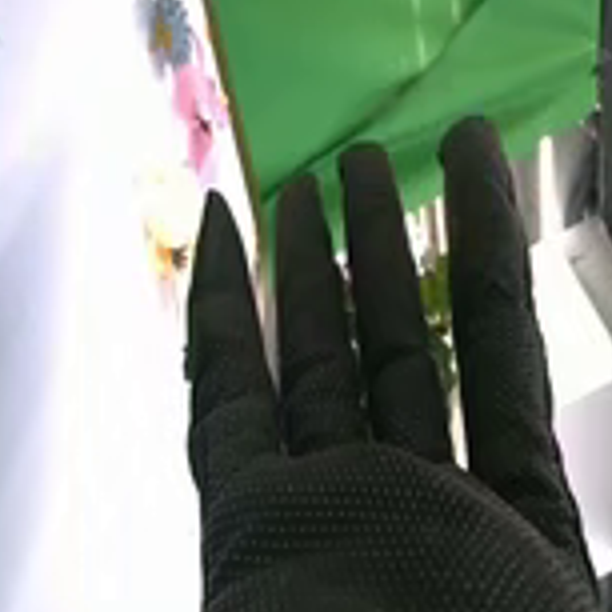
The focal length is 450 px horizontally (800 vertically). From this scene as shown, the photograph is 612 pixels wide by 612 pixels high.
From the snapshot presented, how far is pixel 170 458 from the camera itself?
266 millimetres

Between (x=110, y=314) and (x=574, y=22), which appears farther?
(x=574, y=22)

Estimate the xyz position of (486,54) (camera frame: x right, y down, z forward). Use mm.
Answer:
(575, -453, 1368)

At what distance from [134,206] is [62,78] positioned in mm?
55

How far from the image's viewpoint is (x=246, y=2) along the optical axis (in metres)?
1.241

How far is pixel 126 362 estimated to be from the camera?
23.8 cm

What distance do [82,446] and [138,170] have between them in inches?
4.27

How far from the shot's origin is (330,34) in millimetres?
1290

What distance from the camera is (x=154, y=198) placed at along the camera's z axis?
275 mm

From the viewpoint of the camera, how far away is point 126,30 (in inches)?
11.23

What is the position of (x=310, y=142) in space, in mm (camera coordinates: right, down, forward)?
(16, -285, 1391)

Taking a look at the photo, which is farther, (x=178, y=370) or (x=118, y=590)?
(x=178, y=370)

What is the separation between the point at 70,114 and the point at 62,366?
0.231 ft

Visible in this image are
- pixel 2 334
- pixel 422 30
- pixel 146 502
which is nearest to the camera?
pixel 2 334

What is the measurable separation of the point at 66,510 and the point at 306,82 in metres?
1.217

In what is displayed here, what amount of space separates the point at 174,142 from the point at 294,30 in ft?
3.349

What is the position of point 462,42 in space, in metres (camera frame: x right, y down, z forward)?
(0.489, -0.466, 1.350)

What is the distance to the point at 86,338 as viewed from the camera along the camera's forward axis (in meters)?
0.212

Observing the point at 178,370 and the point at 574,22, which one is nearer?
the point at 178,370

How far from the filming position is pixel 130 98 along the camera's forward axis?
27.9 centimetres

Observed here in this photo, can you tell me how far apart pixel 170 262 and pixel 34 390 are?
11.0 cm

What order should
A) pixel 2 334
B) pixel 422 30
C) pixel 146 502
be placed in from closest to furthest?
1. pixel 2 334
2. pixel 146 502
3. pixel 422 30

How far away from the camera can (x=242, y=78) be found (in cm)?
130.3
